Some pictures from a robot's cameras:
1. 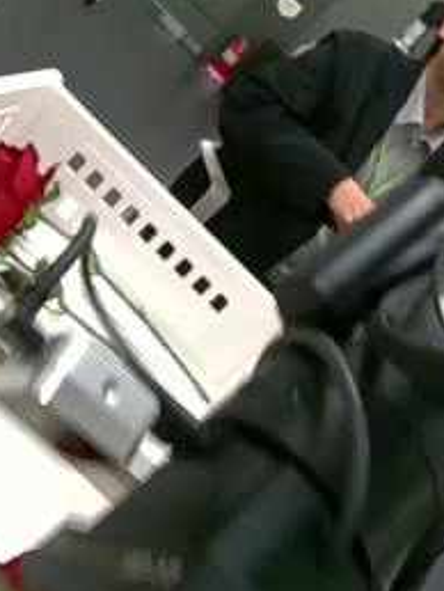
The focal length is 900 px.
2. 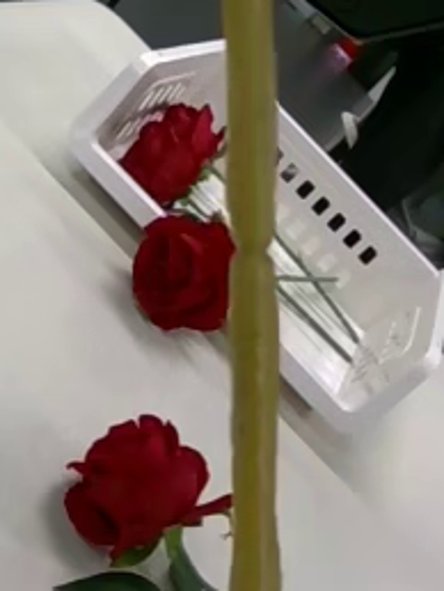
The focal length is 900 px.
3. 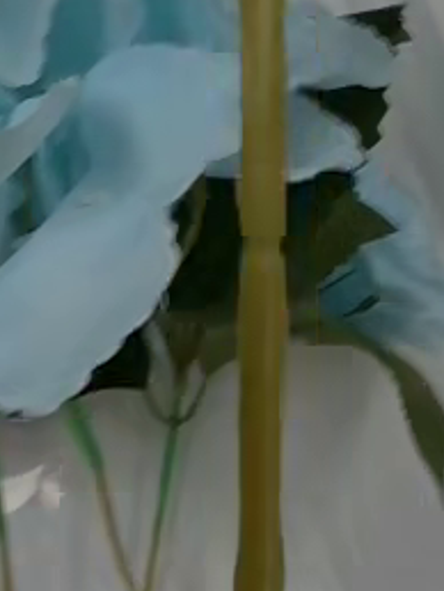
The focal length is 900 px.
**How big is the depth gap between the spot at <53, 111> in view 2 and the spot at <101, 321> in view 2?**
Approx. 169 millimetres

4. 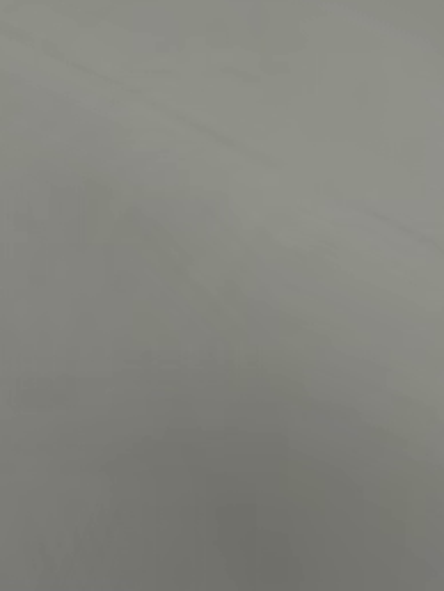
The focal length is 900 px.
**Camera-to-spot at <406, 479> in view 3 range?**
Approx. 341 millimetres

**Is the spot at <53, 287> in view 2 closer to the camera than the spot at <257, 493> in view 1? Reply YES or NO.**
NO

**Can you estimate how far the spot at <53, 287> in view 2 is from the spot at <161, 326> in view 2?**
Approx. 100 millimetres

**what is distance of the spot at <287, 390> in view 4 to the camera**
Approx. 398 millimetres

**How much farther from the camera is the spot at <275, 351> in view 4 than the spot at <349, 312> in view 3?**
99 millimetres

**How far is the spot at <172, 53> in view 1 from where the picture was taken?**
Approx. 5536 millimetres

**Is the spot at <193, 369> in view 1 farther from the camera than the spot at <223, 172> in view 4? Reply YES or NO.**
YES

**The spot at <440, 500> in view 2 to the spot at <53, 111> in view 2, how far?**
Approx. 527 millimetres

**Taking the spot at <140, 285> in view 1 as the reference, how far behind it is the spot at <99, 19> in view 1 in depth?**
Approx. 3906 millimetres

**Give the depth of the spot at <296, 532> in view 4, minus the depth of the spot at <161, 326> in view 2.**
-341 millimetres

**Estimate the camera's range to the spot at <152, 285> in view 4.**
Approx. 393 millimetres

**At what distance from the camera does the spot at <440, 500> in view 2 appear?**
Approx. 887 millimetres

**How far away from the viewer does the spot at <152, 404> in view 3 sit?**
Approx. 343 millimetres

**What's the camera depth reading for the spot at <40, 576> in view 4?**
Approx. 341 millimetres

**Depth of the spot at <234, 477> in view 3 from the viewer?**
Approx. 342 millimetres

